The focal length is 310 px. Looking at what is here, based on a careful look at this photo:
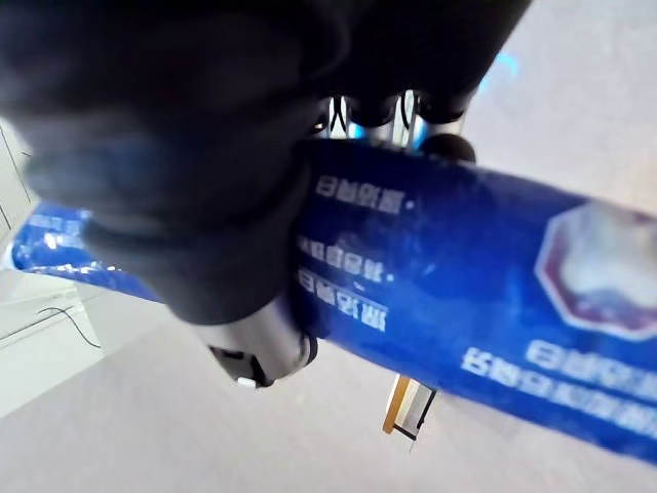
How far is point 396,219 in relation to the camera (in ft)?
0.247

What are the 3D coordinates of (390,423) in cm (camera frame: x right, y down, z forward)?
(11.1, 25.9, 48.8)

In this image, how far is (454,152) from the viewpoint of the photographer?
103 millimetres

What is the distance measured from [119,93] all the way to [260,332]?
0.188ft

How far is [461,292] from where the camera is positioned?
0.069m

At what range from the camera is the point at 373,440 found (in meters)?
0.686

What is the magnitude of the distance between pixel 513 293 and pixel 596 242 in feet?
0.064

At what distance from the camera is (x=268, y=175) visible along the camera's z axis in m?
0.061

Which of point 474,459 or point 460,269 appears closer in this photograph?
point 460,269

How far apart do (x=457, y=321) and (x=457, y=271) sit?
0.011 m

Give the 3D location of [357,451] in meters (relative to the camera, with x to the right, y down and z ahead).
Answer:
(0.090, 0.459, 0.739)

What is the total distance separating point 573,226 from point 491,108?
13.66 inches

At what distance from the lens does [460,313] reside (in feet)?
0.225

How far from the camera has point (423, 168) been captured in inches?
3.11

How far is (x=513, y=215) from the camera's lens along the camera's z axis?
0.233 feet

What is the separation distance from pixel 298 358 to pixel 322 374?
65.8cm

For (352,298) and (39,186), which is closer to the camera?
(39,186)

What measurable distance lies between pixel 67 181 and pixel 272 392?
90.1cm

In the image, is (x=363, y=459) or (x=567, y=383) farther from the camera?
(x=363, y=459)

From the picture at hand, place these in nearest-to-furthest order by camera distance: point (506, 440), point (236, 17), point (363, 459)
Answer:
point (236, 17), point (506, 440), point (363, 459)

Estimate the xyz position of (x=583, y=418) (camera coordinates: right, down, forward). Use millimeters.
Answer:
(53, 32, 61)

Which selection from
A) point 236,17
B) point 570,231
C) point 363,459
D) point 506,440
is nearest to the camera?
point 236,17

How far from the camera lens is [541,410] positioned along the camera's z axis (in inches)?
2.53
